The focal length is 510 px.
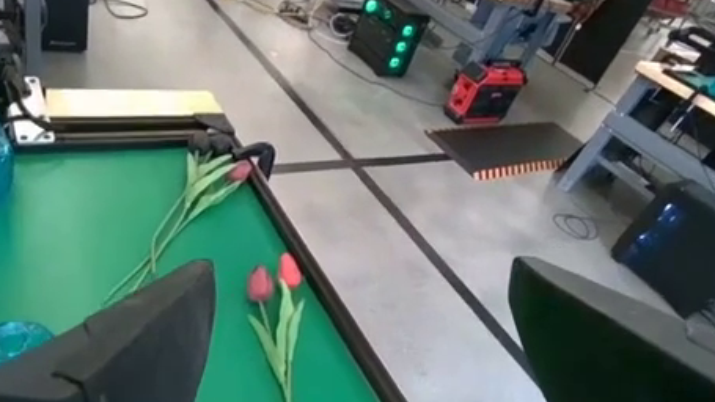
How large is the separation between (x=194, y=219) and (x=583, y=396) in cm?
69.0

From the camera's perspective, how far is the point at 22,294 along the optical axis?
536 millimetres

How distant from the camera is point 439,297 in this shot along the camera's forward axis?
206.3cm

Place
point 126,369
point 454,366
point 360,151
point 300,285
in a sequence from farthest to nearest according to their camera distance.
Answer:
point 360,151, point 454,366, point 300,285, point 126,369

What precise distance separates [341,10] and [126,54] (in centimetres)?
202.2

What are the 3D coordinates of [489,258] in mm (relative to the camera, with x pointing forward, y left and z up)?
(2395, -594, -261)

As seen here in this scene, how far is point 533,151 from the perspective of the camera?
347.7 centimetres

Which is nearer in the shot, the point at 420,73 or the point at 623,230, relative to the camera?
the point at 623,230

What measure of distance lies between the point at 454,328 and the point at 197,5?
9.539ft

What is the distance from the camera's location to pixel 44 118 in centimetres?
74.8

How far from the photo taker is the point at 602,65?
4952 millimetres

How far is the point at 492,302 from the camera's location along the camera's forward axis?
2161 mm

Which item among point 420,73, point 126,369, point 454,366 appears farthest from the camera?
point 420,73

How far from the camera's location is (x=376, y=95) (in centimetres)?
336.1

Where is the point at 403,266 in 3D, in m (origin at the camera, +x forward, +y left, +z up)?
(2.130, -0.181, -0.267)

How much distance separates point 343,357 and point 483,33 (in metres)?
3.035

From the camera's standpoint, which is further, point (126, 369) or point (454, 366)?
point (454, 366)

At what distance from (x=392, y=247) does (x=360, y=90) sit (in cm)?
147.6

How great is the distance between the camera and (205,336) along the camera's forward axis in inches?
3.76

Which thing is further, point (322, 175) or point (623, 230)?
point (623, 230)

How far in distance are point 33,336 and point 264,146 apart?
514 mm

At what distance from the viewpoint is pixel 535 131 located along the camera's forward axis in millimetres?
3785

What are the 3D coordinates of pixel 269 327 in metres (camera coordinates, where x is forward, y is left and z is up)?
(0.618, 0.109, -0.155)
